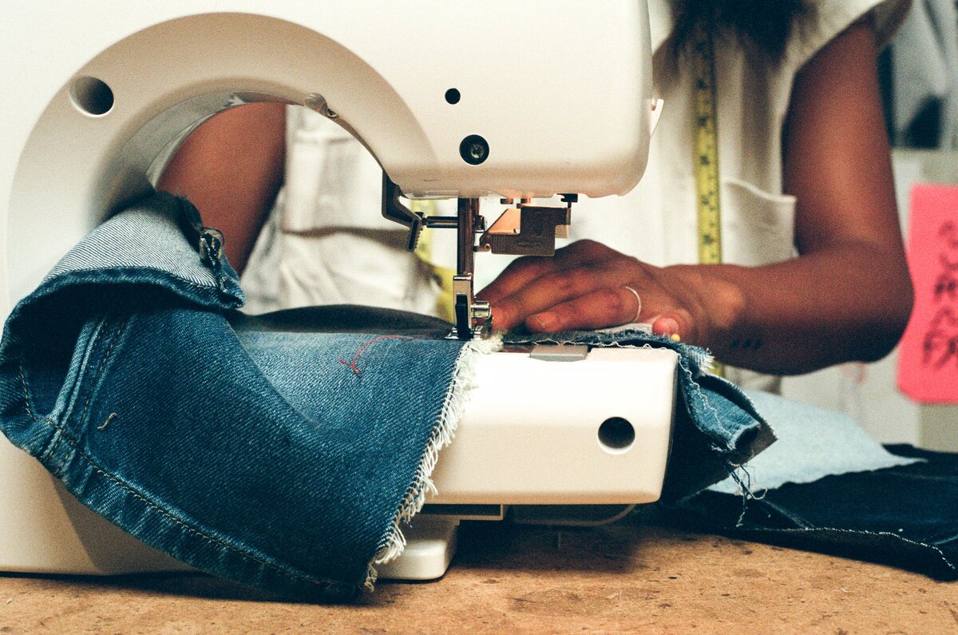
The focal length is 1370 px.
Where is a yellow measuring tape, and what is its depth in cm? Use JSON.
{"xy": [706, 152], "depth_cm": 105.9}
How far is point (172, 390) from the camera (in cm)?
63.9
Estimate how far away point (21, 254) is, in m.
0.691
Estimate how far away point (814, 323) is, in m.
0.988
